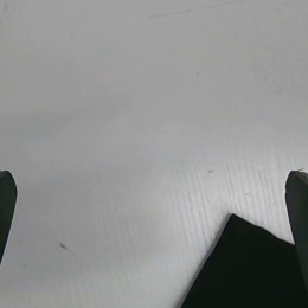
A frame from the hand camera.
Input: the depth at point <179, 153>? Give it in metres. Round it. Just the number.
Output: 0.39
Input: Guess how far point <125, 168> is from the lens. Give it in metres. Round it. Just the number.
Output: 0.38
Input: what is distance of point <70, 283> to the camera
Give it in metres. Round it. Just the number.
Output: 0.37
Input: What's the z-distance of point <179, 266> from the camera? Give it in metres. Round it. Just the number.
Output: 0.38
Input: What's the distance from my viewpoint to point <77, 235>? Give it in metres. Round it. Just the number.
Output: 0.38
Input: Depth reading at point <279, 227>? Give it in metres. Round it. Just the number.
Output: 0.39
